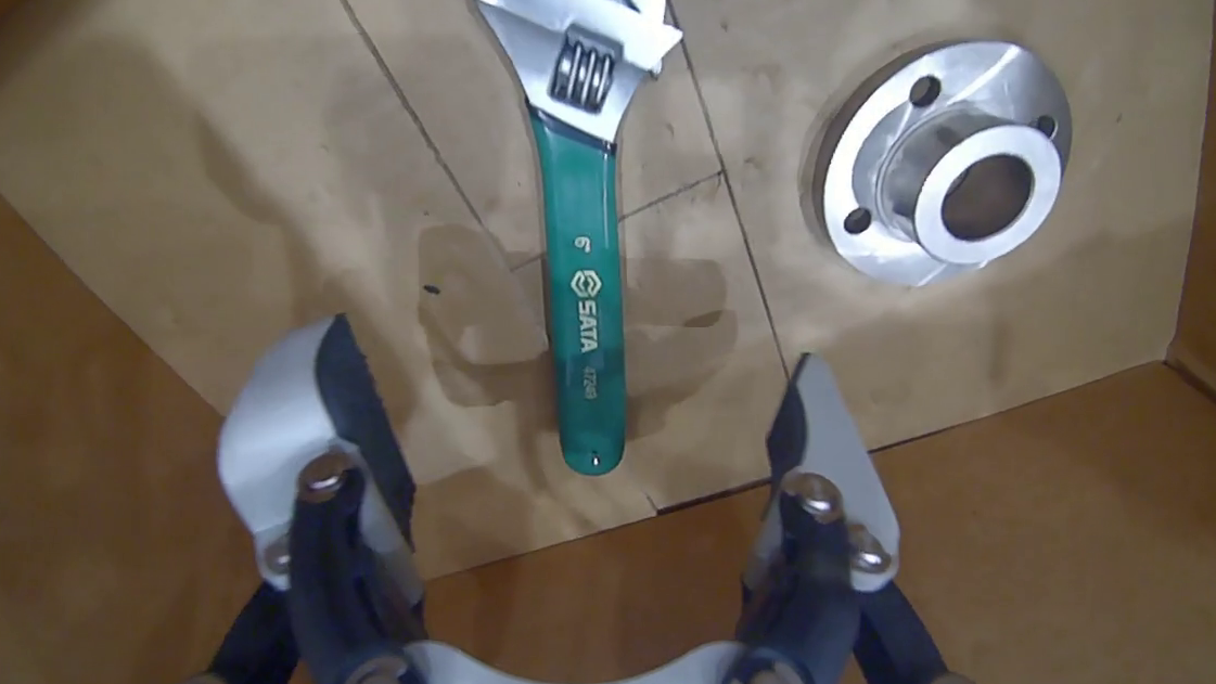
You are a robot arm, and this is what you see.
With fingers that open to 1 inch, is the round silver metal flange @ (939, 167) too wide for the gripper to close around it? Return JSON.
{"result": true}
Can you tell me if the green-handled steel adjustable wrench @ (583, 48) is right or left of the round silver metal flange @ (939, 167) in this shot? Return JSON.
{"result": "left"}
In the image, is the green-handled steel adjustable wrench @ (583, 48) up or down from the round silver metal flange @ (939, 167)? Return JSON.
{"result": "up"}
